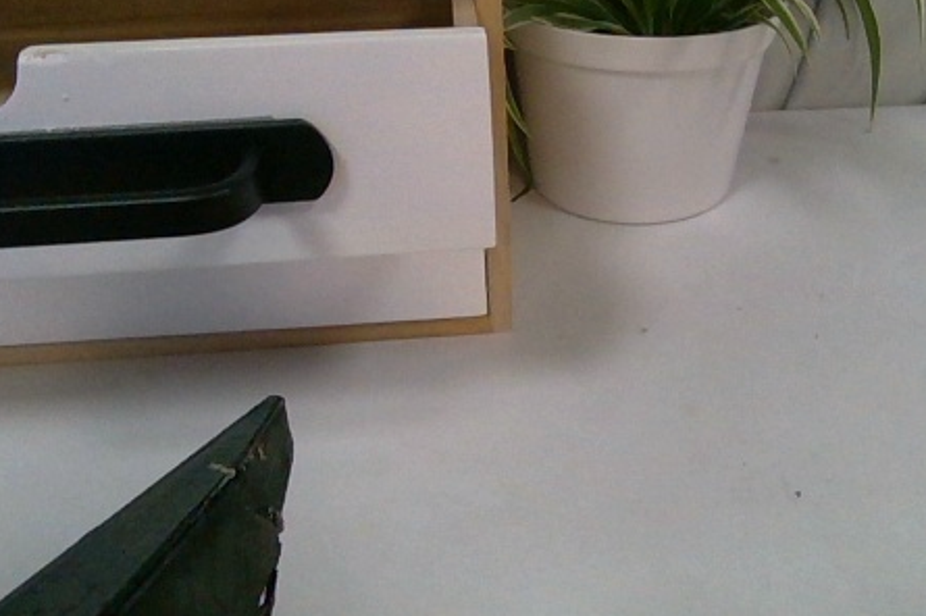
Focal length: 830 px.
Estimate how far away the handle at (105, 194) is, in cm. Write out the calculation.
Physical span ~ 3.4 cm
Edges: (101, 129), (109, 239)
Apparent span = sqrt((109 - 101)**2 + (239 - 129)**2) = 110 px
Depth = focal length * physical span / apparent span = 830 * 3.4 / 110 = 25.7 cm
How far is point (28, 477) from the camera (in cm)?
36.1
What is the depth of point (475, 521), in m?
0.338
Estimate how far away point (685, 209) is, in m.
0.547
